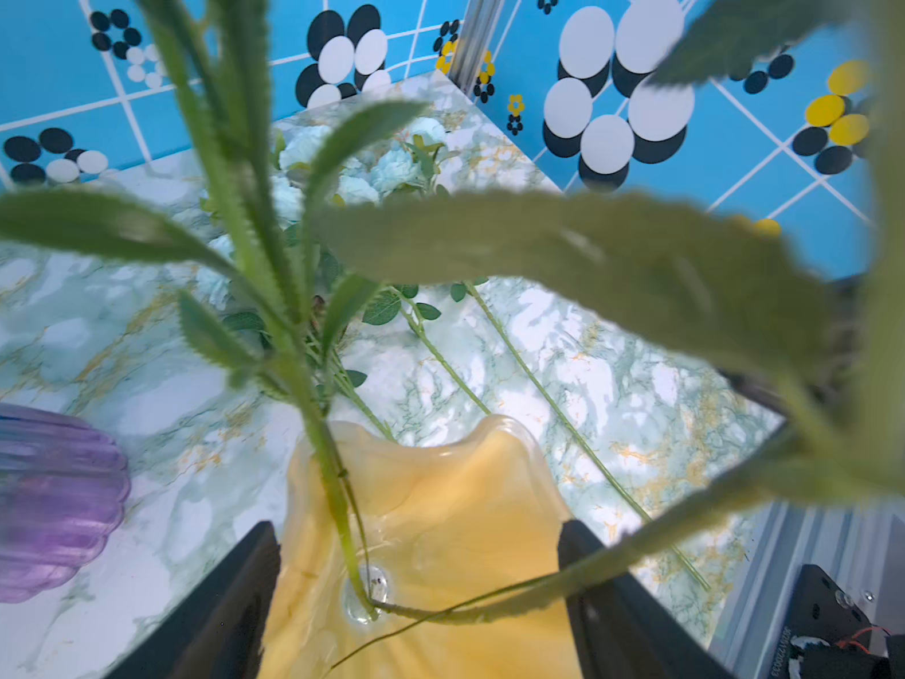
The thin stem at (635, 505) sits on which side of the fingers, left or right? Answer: right
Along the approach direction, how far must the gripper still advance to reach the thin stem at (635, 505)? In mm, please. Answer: about 208 mm
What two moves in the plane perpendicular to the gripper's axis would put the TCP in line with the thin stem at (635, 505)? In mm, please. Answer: 227 mm to the right; 243 mm down
